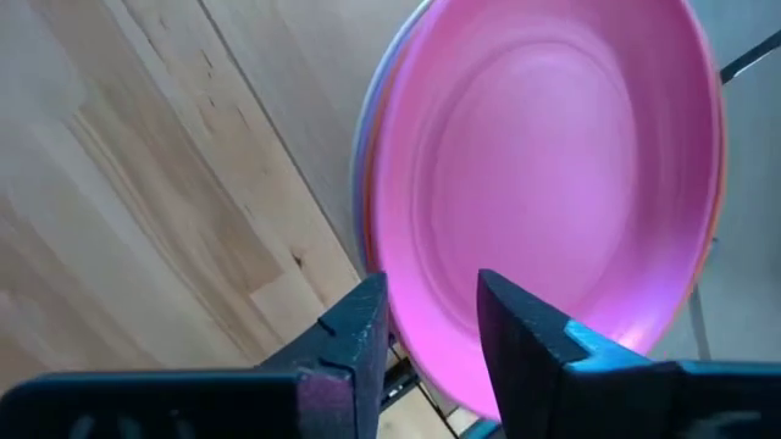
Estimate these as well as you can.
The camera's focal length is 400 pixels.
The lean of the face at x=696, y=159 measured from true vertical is 38°.
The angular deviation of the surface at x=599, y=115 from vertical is 89°.
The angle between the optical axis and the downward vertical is 26°.
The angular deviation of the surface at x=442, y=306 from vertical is 57°.
